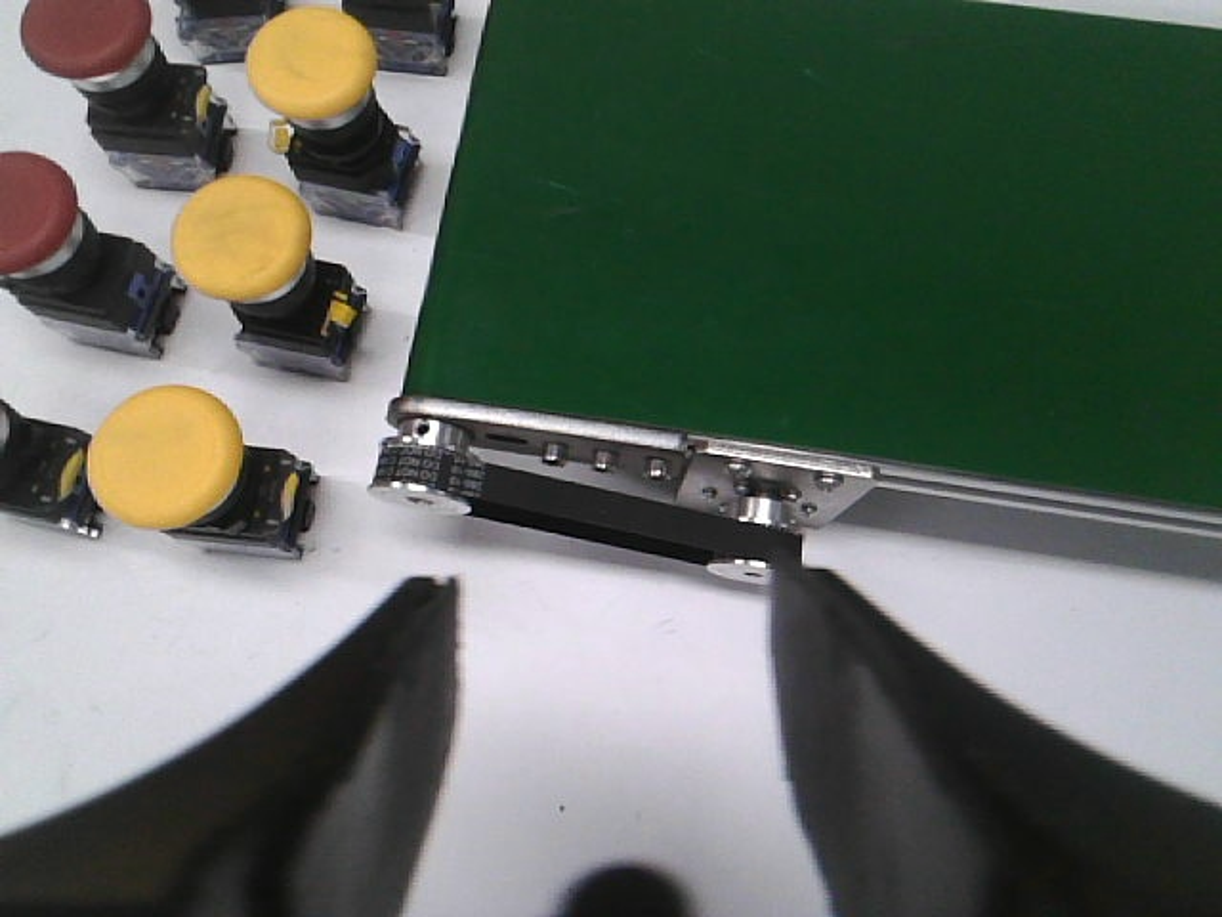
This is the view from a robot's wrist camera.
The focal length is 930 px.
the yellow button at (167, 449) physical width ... 3.8 cm.
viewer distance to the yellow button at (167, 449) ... 24.2 cm.
